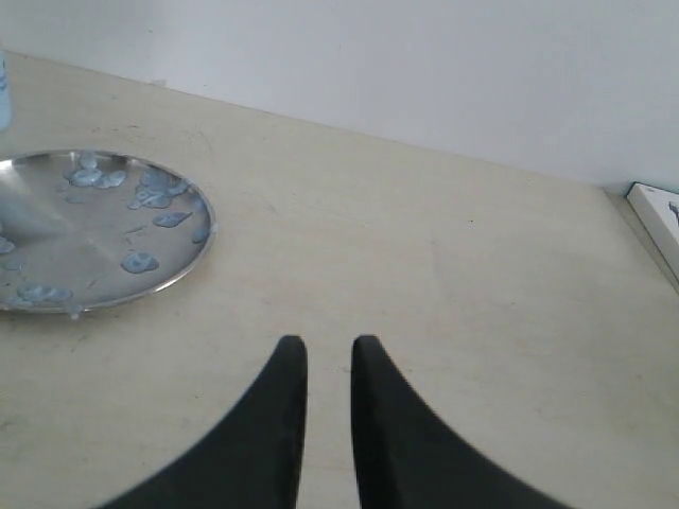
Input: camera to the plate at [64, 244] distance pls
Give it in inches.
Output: 15.1
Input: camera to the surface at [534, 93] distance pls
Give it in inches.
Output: 24.7
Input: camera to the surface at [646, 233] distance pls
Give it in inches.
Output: 24.1
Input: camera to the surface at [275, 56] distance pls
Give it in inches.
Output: 24.4
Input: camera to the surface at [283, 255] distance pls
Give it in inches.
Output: 17.0
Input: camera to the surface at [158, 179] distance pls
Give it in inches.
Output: 18.3
